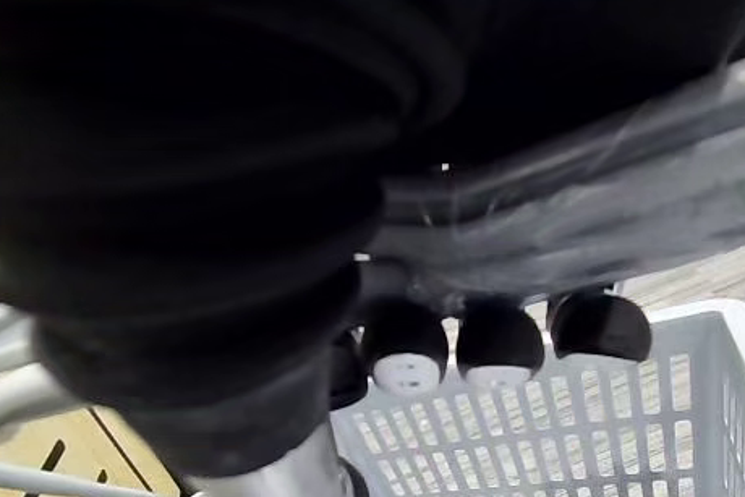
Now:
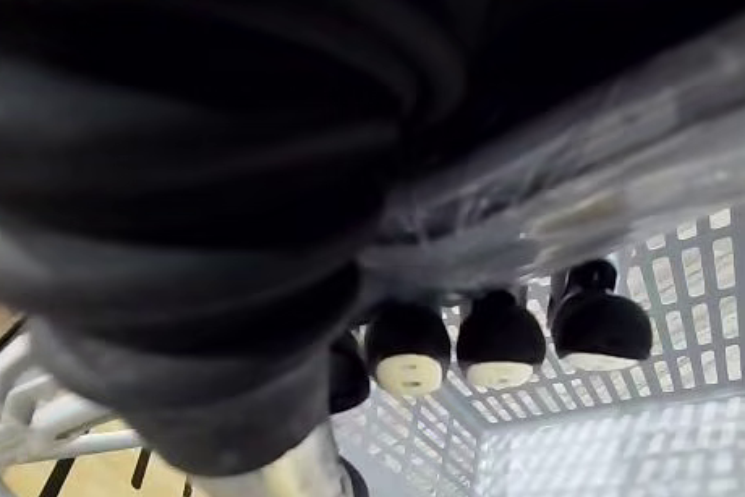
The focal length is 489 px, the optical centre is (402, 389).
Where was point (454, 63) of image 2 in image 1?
on the gripper
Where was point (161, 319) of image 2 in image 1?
on the gripper
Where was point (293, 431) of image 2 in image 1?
on the gripper
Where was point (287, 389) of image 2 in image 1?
on the gripper
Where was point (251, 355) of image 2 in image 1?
on the gripper
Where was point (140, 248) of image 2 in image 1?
on the gripper
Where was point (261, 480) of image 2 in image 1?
on the gripper
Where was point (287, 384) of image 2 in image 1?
on the gripper
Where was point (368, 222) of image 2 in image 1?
on the gripper
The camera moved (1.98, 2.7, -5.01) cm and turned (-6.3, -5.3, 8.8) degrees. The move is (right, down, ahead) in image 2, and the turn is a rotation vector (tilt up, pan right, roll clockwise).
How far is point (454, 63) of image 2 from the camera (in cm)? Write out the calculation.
Same point in image 1: it moves with the camera, so can't triangulate
Depth ≈ 5.5 cm
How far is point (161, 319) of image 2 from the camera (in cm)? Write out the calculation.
Same point in image 1: it moves with the camera, so can't triangulate
Depth ≈ 5.5 cm
